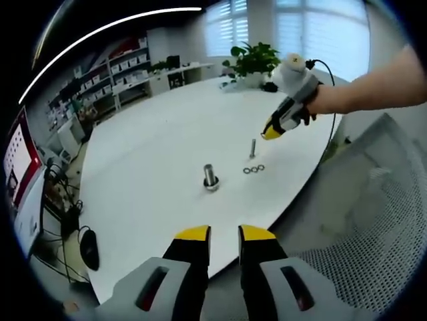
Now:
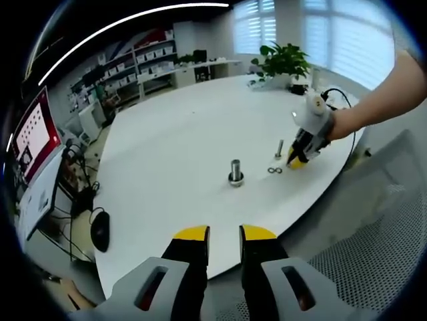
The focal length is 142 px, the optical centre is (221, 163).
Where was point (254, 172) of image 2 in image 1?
[229, 174]
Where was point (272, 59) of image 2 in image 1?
[243, 60]
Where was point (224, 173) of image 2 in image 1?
[199, 180]
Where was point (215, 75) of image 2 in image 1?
[188, 81]
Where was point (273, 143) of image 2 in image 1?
[245, 143]
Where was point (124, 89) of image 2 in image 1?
[100, 102]
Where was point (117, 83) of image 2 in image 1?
[93, 96]
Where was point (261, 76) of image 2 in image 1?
[233, 77]
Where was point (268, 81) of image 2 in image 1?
[240, 82]
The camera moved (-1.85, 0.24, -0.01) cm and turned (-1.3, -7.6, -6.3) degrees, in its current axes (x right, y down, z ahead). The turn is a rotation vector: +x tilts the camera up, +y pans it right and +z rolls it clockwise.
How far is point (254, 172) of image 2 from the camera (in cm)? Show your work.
Match in image 1: (229, 174)
Lens distortion: small
Without the rotation = (229, 174) rotated by (1.3, 7.6, 6.3) degrees = (247, 173)
Disparity in x = 247 − 254 = -7 px, too small to triangulate
Estimated depth ≈ 35.0 cm
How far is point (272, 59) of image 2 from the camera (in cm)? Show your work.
Match in image 1: (243, 60)
Lens distortion: too large to triangulate
Estimated depth ≈ 72.0 cm
